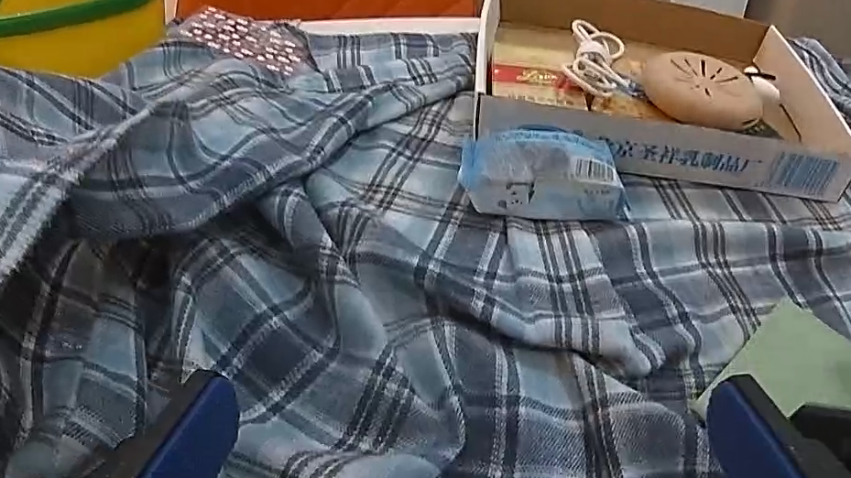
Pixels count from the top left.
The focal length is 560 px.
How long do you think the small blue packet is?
8 centimetres
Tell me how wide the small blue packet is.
4 centimetres
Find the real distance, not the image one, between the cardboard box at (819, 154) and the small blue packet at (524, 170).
18 centimetres
